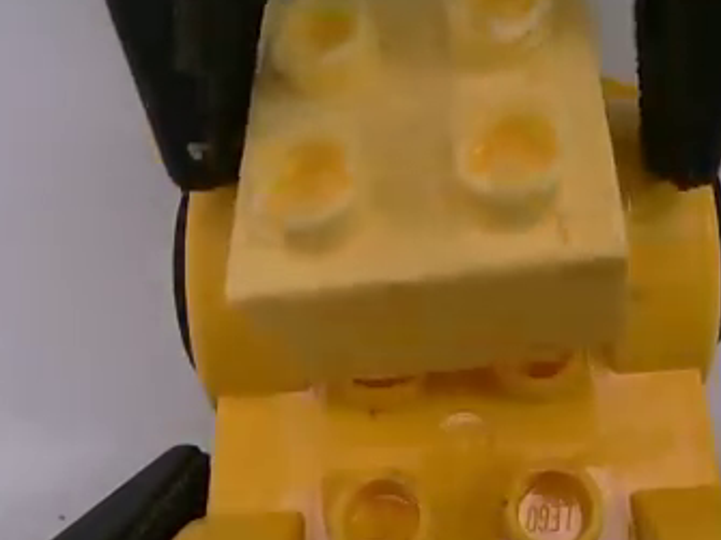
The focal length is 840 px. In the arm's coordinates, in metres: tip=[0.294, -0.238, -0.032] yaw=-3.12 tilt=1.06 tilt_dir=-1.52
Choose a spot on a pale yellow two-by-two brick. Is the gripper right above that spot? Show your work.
Pale yellow two-by-two brick: at (425, 166)
Spot straight below the gripper: (479, 489)
Error right in the picture ~ -0.002 m
Error up in the picture ~ 0.016 m
Picture right, in the arm's axes = (cos(yaw), sin(yaw)) = (cos(-3.12), sin(-3.12)) = (-1.000, -0.022)
Picture up, in the arm's axes = (-sin(yaw), cos(yaw)) = (0.022, -1.000)
Move = error right * picture right + error up * picture up = -0.002 * (-1.000, -0.022) + 0.016 * (0.022, -1.000) = (0.002, -0.016) m
Target = tip + move = (0.294, -0.238) + (0.002, -0.016) = (0.296, -0.254) m
Length of the move = sqrt(0.002**2 + (-0.016)**2) = 0.016 m
Lined up (within 0.02 m)? 0.016 < 0.02, so yes
